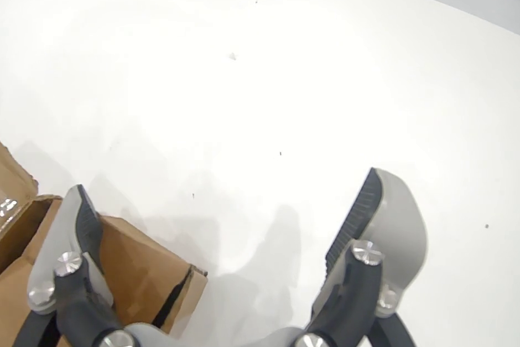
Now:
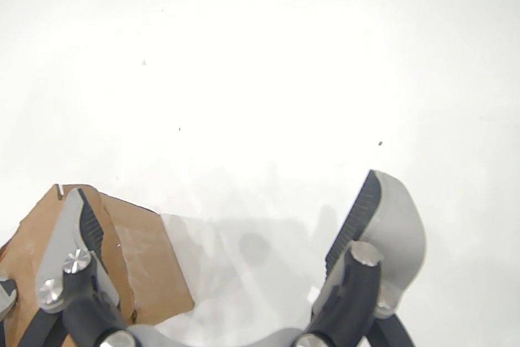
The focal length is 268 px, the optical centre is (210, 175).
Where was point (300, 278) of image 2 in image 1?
out of view
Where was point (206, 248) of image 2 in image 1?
hidden
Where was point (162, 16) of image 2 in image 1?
[262, 1]
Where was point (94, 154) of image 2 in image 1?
[164, 147]
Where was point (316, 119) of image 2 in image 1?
[443, 181]
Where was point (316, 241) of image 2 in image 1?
[445, 317]
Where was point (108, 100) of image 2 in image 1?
[186, 80]
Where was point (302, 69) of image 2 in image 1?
[427, 121]
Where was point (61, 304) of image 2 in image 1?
on the gripper
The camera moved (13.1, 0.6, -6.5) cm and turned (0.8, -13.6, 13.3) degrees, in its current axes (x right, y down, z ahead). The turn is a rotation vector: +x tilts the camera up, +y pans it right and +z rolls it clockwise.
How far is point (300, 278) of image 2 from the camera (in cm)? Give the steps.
Match in image 1: out of view, so can't triangulate
Estimated depth ~ 18.4 cm
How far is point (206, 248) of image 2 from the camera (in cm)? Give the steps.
Match in image 1: hidden, so can't triangulate
Estimated depth ~ 20.9 cm
